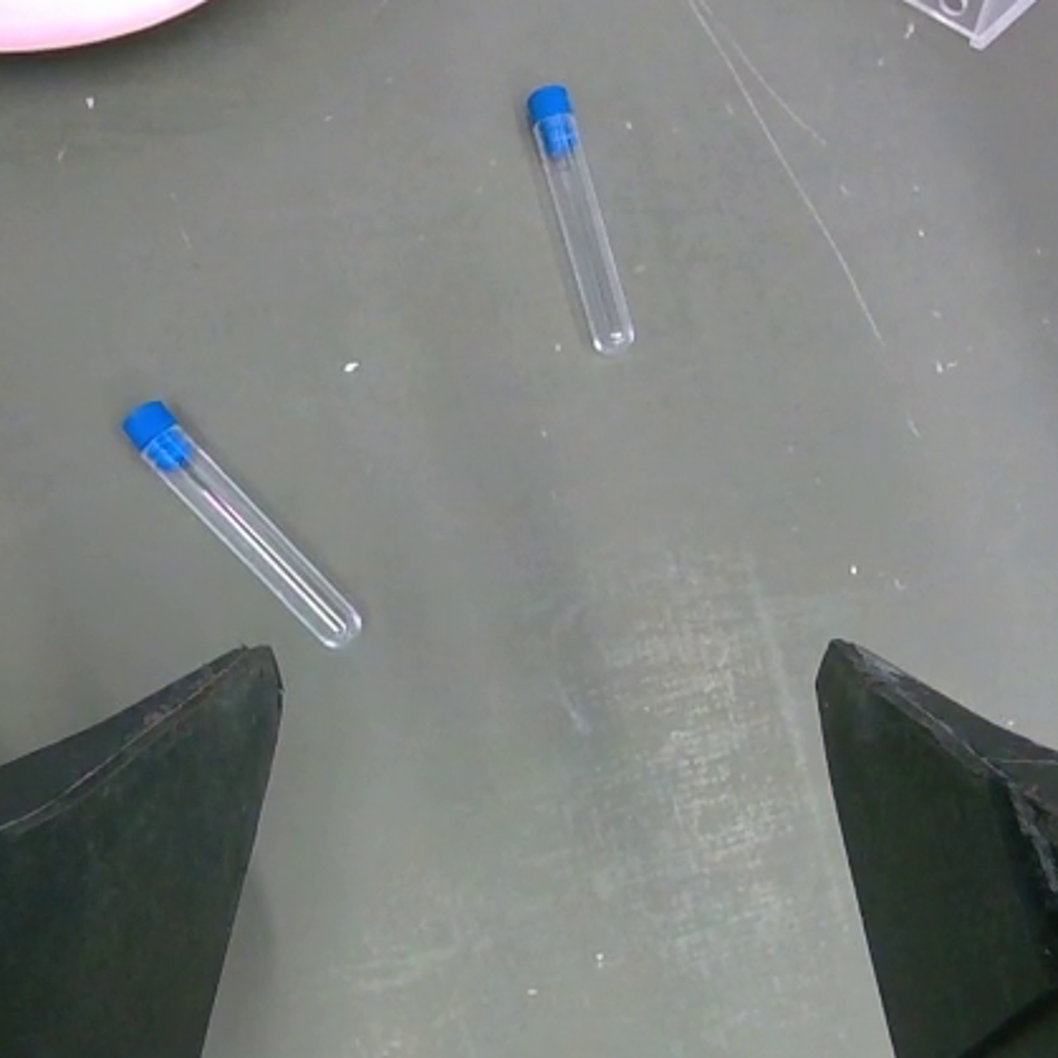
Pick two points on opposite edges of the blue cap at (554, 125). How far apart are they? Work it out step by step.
Real size ≈ 2.2 cm
Edges: (543, 86), (563, 156)
Size in the image = √((563 - 543)² + (156 - 86)²) = 73 px
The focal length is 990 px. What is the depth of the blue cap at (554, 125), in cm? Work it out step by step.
Distance = focal length × real size / size in the image = 990 × 2.2 / 73 = 29.8 cm
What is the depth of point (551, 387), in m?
0.30
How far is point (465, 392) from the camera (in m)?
0.29
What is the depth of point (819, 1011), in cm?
29.2
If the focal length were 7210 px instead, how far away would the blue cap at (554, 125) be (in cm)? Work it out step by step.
Distance = focal length × real size / size in the image = 7210 × 2.2 / 73 = 217.3 cm
